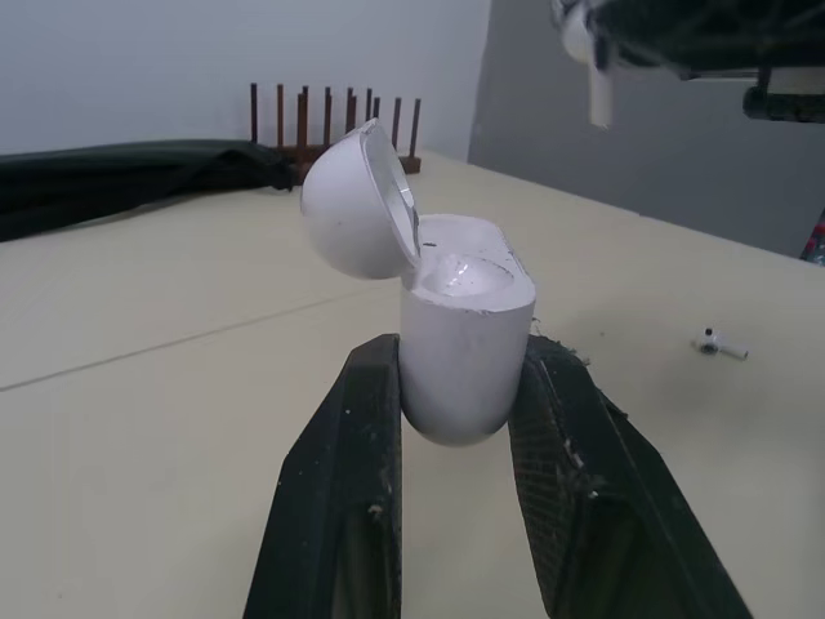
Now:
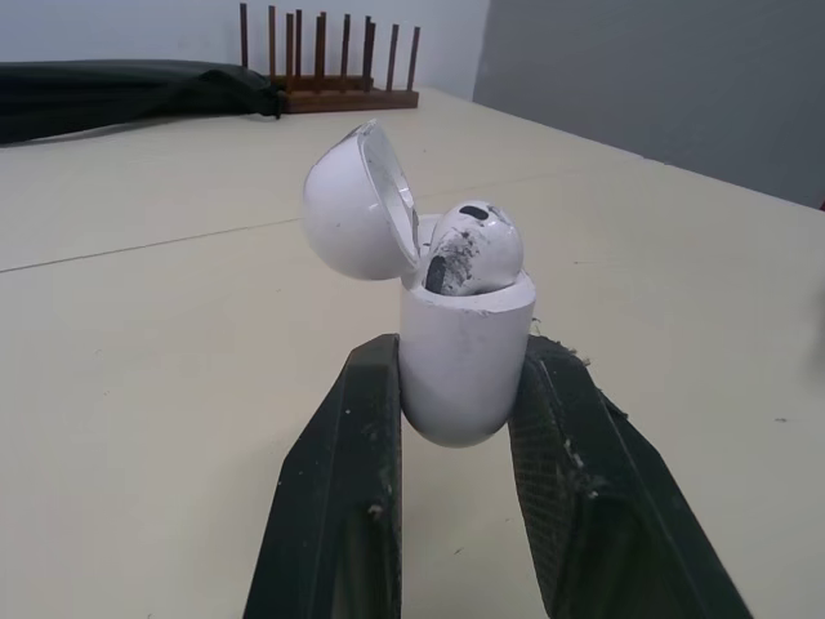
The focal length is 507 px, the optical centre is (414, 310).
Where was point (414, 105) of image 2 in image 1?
[416, 170]
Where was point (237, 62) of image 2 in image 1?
[247, 138]
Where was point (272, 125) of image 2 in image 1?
[285, 198]
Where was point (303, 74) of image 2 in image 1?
[310, 143]
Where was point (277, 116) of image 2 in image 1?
[290, 189]
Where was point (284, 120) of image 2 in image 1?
[295, 192]
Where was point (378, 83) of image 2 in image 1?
hidden
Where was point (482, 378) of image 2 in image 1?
moved
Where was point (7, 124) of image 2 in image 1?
[38, 211]
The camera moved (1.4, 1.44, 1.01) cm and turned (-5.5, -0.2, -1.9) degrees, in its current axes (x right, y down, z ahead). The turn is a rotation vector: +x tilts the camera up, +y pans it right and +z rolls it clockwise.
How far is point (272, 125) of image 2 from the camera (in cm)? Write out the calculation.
Match in image 1: (285, 198)
Lens distortion: small
Corrected for the turn = (285, 198) rotated by (5.5, 0.2, 1.9) degrees = (288, 141)
Shift in x = 288 - 272 = 16 px
Pixels from centre = 288 - 414 = -126 px
Depth = (focal length · move right - pixels from centre · move ahead) / shift = (507 · 1.4 - (-126) · 1.01) / 16 = (709.8 - (-127.26)) / 16 = 837.06 / 16 = 52.3 cm
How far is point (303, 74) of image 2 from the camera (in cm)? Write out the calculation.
Match in image 1: (310, 143)
Lens distortion: small
Corrected for the turn = (310, 143) rotated by (5.5, 0.2, 1.9) degrees = (315, 84)
Shift in x = 315 - 303 = 12 px
Pixels from centre = 315 - 414 = -99 px
Depth = (focal length · move right - pixels from centre · move ahead) / shift = (507 · 1.4 - (-99) · 1.01) / 12 = (709.8 - (-99.99)) / 12 = 809.79 / 12 = 67.5 cm
